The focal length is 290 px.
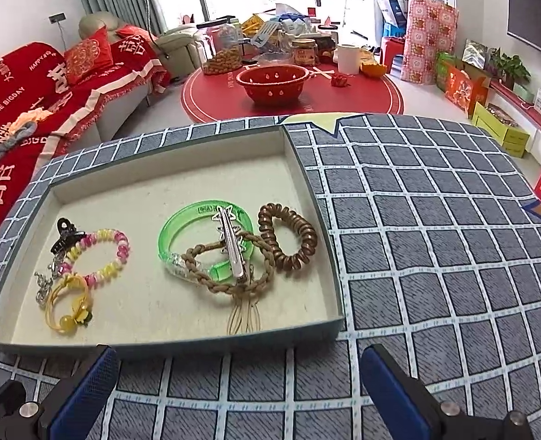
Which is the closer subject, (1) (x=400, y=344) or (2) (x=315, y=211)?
(1) (x=400, y=344)

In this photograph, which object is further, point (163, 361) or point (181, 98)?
point (181, 98)

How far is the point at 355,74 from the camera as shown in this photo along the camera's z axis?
2.762ft

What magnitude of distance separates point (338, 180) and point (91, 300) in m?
0.244

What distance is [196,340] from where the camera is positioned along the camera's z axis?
0.444 feet

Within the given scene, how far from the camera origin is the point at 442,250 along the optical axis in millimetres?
204

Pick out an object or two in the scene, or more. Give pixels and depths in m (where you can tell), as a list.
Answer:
- round red table (357, 98): 0.693 m
- green bangle (195, 238)
- grey-green tray (171, 346): 0.140 m
- brown coil tie (288, 241)
- silver hair clip (231, 243): 0.190 m
- braided brown band (231, 282)

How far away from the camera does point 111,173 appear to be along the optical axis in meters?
0.287

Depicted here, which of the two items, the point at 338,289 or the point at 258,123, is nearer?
the point at 338,289

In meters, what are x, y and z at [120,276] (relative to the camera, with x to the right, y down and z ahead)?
(-0.121, 0.043, 0.208)

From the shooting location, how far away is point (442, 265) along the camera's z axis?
0.195 metres

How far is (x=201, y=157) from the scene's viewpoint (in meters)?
0.293

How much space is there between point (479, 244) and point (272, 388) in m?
0.209

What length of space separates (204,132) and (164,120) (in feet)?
5.213

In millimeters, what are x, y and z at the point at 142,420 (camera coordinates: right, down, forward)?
(-76, 120, 132)

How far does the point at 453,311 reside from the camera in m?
0.166

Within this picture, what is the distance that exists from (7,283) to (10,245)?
0.125 meters

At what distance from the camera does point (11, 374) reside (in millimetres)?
146
